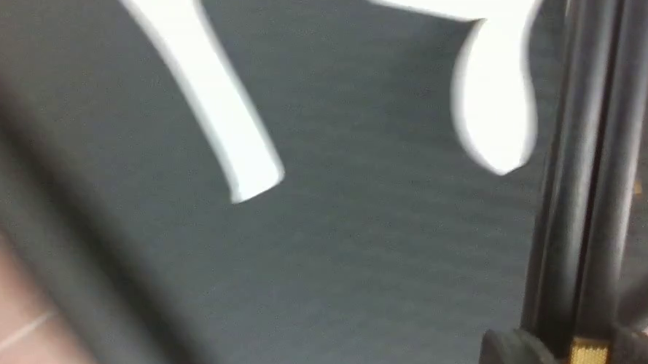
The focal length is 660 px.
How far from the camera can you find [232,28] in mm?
299

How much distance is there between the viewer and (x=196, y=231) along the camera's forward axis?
28.8 centimetres

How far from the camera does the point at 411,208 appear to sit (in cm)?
29.7

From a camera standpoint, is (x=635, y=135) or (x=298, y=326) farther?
(x=298, y=326)

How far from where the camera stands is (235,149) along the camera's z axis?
0.963 feet

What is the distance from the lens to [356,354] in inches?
11.35

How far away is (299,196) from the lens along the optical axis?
29.4cm

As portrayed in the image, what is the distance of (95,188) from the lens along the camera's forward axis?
286 millimetres

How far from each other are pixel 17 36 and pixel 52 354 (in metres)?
0.14

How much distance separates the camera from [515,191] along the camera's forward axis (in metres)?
0.30

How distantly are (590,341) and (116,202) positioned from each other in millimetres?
223

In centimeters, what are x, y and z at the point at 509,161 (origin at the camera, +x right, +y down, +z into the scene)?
(8.4, -0.9, 30.4)

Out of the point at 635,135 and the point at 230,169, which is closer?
the point at 635,135

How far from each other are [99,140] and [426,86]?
148 mm

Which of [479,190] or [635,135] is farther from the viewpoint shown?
[479,190]

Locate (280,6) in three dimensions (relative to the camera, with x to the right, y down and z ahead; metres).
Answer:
(-0.019, -0.079, 0.301)

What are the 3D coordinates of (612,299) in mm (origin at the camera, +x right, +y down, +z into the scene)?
(48, 20, 111)

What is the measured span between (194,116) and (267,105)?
0.109 feet

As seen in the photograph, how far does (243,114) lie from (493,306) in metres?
0.14

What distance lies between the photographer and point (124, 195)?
0.29 m

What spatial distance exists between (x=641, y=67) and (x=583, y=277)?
36mm
